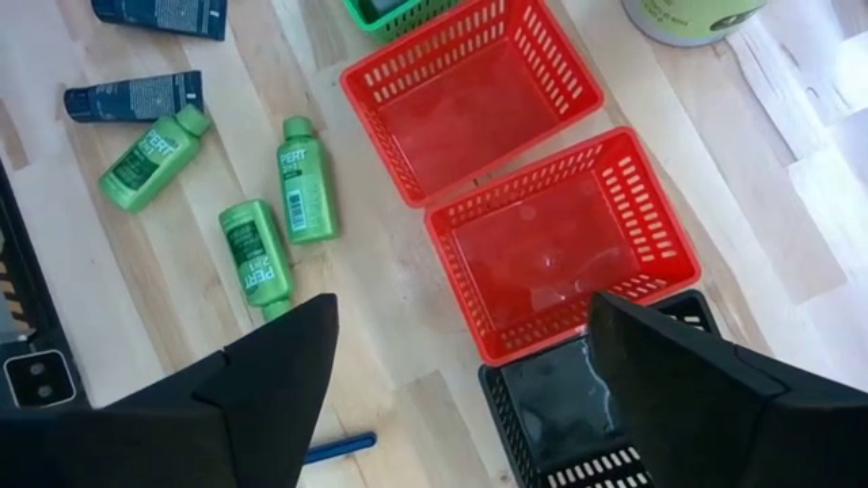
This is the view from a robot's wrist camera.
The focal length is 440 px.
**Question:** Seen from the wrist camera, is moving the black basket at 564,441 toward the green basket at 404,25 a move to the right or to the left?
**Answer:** Left

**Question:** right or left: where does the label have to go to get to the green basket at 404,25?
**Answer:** Right

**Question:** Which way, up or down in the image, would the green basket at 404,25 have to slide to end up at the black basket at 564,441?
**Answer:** Down

